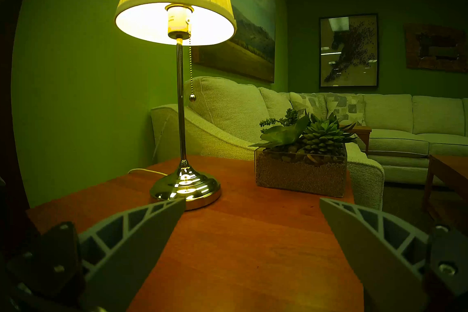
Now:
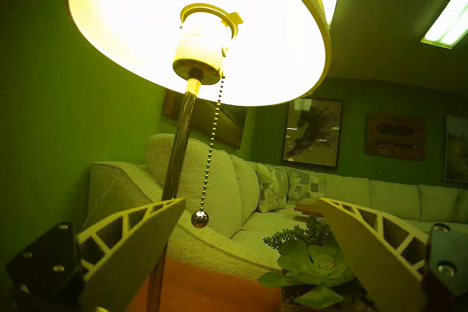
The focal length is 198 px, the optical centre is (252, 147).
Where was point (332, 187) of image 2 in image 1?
[371, 107]
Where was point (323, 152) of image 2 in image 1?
[362, 72]
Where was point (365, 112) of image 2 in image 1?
[402, 23]
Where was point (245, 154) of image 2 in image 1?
[281, 87]
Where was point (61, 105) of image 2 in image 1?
[117, 74]
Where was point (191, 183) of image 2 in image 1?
[221, 110]
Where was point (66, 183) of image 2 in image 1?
[136, 126]
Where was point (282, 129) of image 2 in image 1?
[317, 54]
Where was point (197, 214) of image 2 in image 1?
[190, 95]
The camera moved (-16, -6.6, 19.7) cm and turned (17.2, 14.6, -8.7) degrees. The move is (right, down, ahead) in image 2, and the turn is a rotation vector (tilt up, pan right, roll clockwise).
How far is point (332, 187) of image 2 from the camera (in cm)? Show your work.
Match in image 1: (371, 107)
Lens distortion: too large to triangulate
Depth ≈ 235.4 cm
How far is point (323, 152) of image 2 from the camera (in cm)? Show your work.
Match in image 1: (362, 72)
Lens distortion: too large to triangulate
Depth ≈ 281.2 cm
